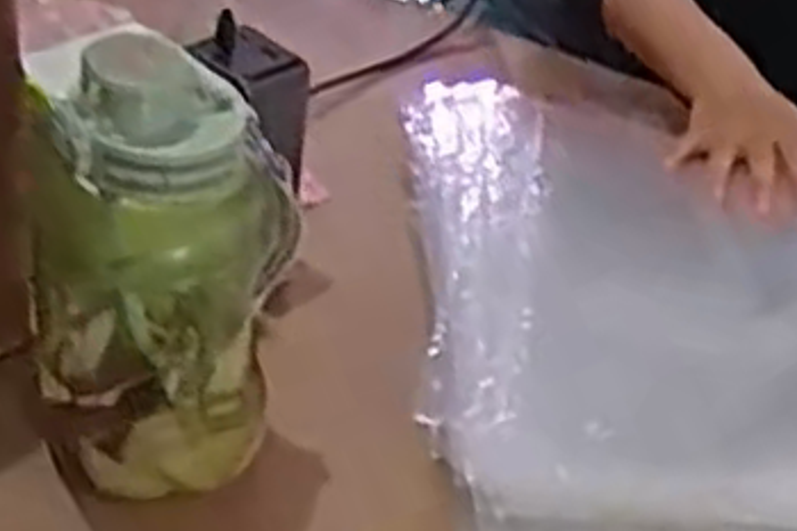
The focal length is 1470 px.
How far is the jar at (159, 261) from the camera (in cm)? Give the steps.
Edge pixels: (142, 25), (142, 500)
True size ≈ 21.9 cm
Size in the image = 500 - 25 = 475 px
Depth = focal length * true size / size in the image = 1470 * 21.9 / 475 = 67.8 cm
